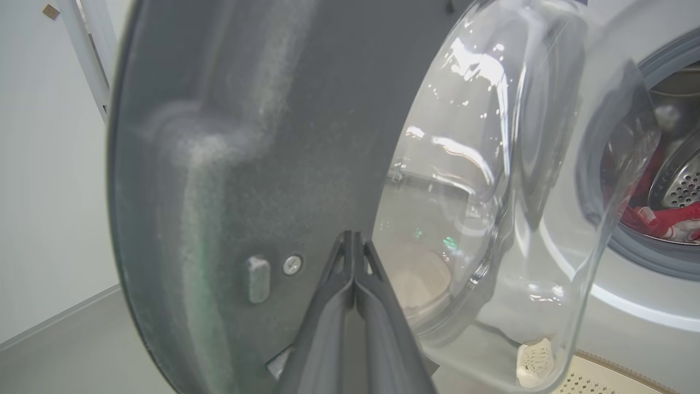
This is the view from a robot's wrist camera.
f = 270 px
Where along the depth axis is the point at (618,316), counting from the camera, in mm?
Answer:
I'd estimate 383 millimeters.
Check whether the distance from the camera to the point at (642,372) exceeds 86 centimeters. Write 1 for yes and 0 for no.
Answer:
0
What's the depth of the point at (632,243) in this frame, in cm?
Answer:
Its depth is about 35.4 centimeters.
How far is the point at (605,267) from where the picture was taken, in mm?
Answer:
Somewhere near 384 millimeters.
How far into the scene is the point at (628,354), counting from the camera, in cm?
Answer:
That's 39.1 centimeters.
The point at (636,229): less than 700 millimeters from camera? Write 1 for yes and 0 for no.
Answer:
1
